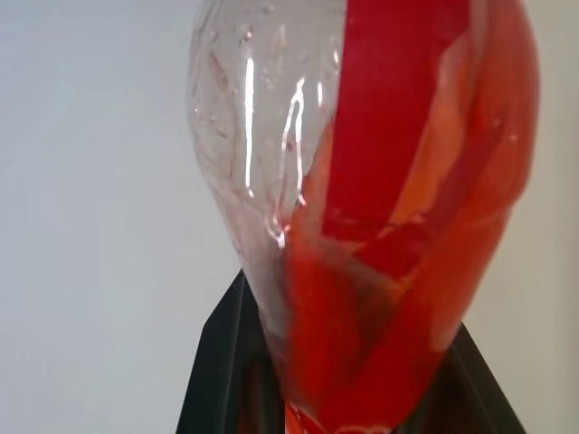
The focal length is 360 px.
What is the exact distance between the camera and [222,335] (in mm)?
65

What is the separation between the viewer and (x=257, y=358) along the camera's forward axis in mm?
63

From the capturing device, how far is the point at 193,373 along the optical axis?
0.197 ft

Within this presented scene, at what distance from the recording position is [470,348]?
70 millimetres

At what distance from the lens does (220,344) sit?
2.50 inches

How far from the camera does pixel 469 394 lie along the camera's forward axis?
61 mm

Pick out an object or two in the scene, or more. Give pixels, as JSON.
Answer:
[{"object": "drink", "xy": [381, 272]}]
